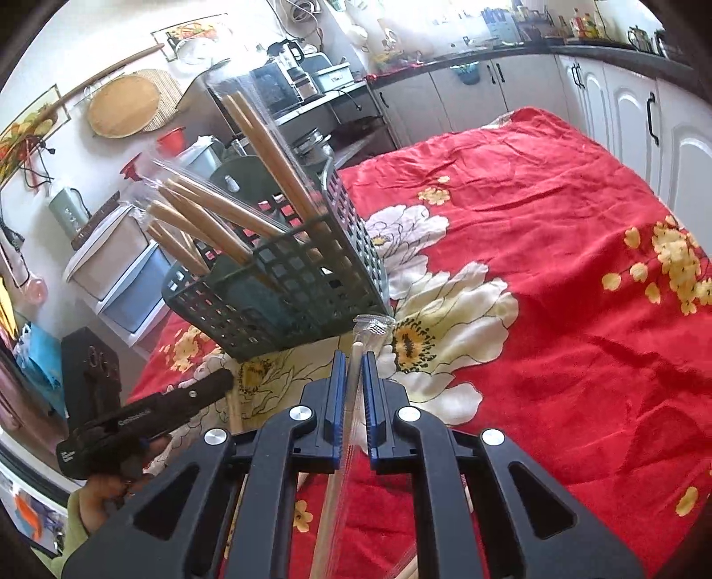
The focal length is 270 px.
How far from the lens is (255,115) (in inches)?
3.88

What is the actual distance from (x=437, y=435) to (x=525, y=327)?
0.117 m

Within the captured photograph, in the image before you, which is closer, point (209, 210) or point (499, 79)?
point (209, 210)

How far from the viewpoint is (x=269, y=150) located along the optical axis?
11.5 cm

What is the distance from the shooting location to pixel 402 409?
0.254ft

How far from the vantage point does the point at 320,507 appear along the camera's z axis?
0.127 m

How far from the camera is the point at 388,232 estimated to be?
0.289m

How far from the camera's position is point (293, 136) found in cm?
146.6

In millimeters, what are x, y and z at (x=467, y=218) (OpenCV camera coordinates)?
(110, -73, 242)

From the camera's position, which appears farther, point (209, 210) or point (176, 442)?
point (176, 442)

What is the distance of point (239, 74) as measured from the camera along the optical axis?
3.30 inches

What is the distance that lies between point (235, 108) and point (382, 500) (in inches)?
8.28

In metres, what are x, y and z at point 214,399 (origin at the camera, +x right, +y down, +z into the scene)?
(-0.110, 0.084, 0.185)

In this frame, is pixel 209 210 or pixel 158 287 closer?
pixel 209 210

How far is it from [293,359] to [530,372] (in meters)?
0.175

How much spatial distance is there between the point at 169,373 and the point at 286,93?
1187 mm

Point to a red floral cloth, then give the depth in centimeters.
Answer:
(556,276), 14.8 centimeters

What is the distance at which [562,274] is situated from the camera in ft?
0.481
